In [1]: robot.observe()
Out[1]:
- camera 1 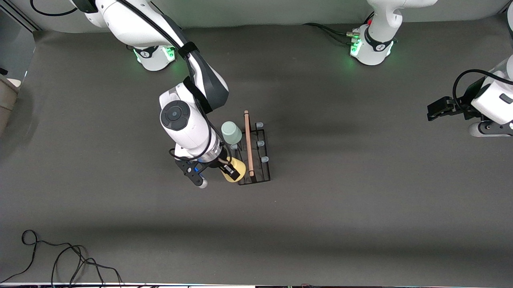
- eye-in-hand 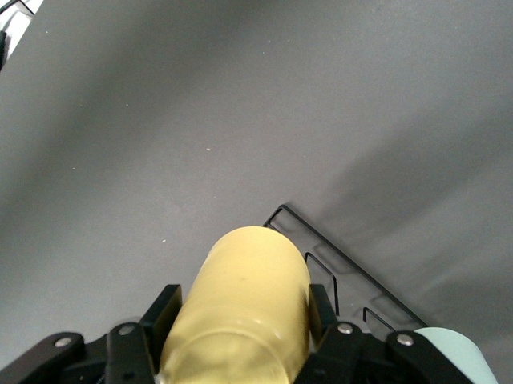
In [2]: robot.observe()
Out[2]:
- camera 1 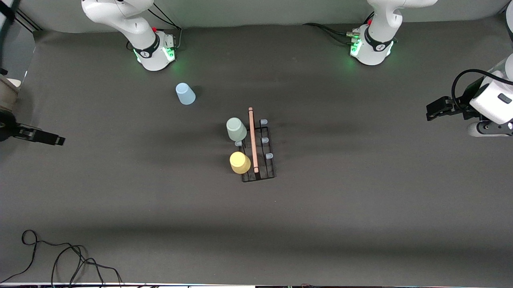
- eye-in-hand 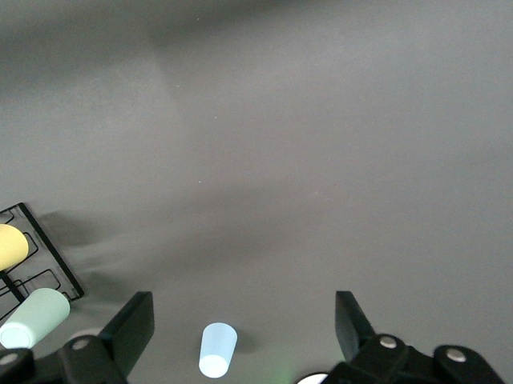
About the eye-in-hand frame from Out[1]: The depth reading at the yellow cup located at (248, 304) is 13 centimetres.
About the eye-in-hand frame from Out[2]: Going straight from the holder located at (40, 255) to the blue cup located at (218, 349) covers 41 centimetres.
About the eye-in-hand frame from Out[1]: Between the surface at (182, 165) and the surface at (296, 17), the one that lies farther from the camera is the surface at (182, 165).
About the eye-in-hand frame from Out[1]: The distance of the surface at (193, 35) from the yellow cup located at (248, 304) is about 30 centimetres.
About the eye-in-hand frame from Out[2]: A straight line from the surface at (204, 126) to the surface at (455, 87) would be 43 centimetres long.
